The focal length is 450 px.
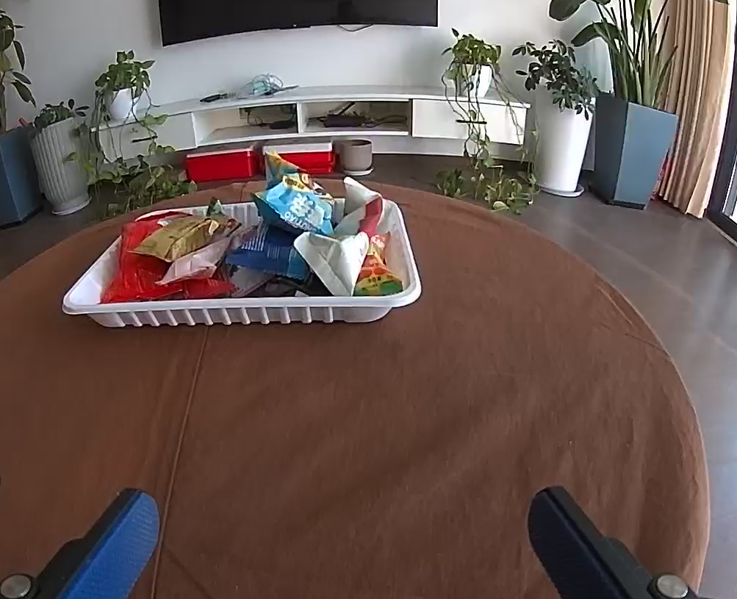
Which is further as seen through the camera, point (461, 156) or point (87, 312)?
point (461, 156)

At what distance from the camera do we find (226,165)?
2.07 metres

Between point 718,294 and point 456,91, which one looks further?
point 456,91

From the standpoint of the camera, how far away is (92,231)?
1.618ft

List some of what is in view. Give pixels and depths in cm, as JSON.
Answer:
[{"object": "TV shelf", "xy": [310, 110], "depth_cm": 203.3}, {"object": "brown cloth", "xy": [378, 478], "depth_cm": 20.9}, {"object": "white ribbed tray", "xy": [236, 316], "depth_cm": 30.7}]

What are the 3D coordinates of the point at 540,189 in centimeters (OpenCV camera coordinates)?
(84.0, -55.3, 205.8)

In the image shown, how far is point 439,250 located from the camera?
42.0cm

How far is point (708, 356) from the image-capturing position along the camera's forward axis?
1083 mm

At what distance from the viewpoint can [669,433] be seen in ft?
0.73

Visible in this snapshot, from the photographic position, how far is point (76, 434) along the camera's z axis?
22.4 centimetres

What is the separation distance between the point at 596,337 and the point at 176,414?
11.55 inches

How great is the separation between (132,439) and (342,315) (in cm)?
16.0

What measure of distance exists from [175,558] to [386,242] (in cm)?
29.1

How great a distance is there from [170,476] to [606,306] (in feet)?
1.14

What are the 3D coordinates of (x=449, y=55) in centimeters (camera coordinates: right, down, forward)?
(40.7, -121.4, 197.1)

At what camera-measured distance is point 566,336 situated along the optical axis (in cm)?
30.7

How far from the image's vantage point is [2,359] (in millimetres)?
286

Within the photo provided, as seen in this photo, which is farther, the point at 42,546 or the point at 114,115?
the point at 114,115
